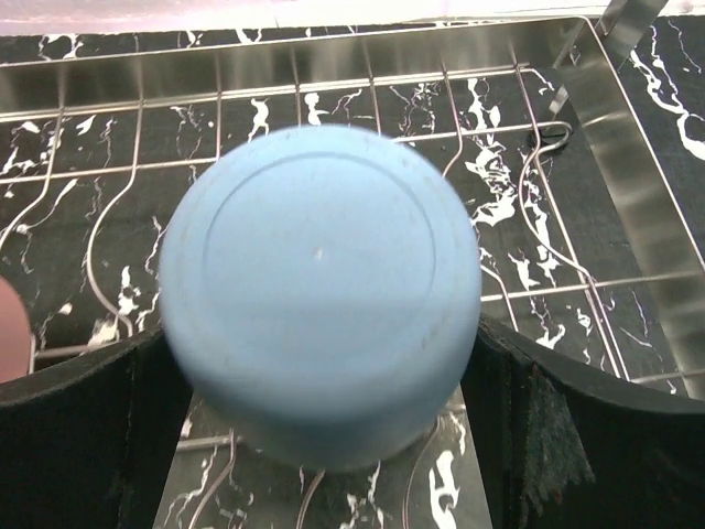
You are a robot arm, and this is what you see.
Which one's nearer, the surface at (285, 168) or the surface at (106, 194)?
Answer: The surface at (285, 168)
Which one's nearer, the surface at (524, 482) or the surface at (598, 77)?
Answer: The surface at (524, 482)
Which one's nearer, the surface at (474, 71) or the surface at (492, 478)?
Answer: The surface at (492, 478)
